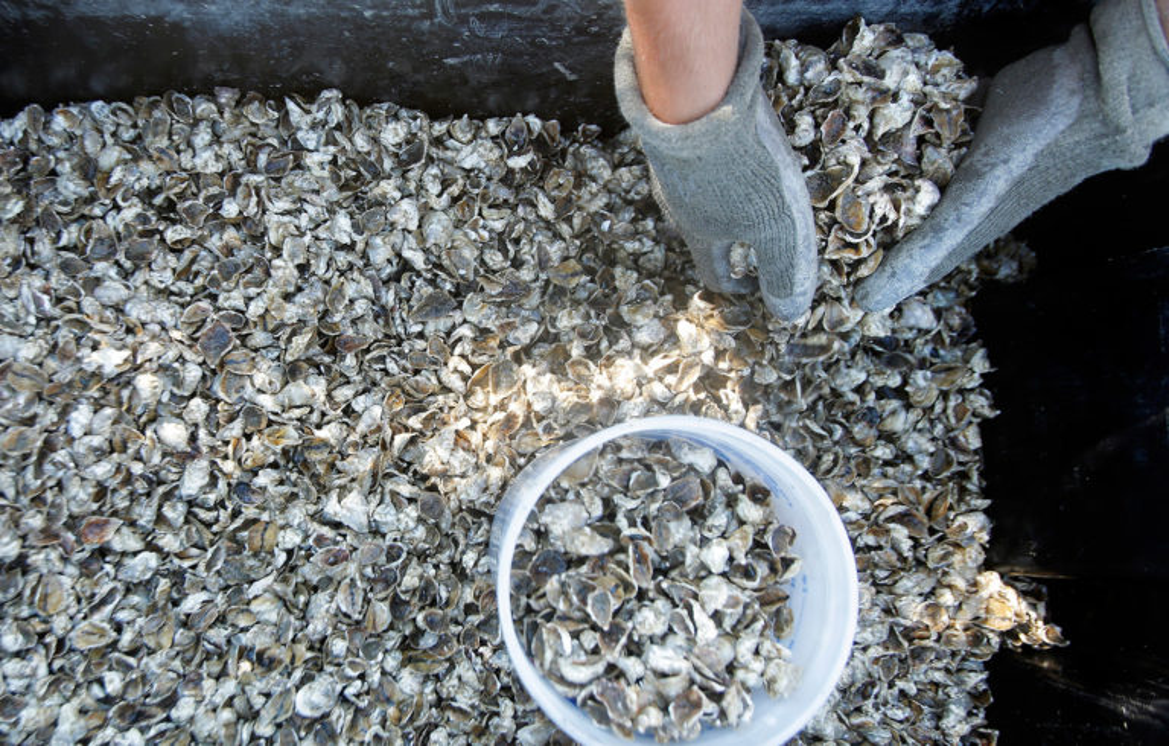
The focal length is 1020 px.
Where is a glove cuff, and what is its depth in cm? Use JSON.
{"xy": [710, 122], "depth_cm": 61.9}
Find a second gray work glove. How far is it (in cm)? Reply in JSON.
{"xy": [732, 181], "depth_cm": 67.3}
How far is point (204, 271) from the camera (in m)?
0.753
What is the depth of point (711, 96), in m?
0.621
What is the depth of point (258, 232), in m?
0.765
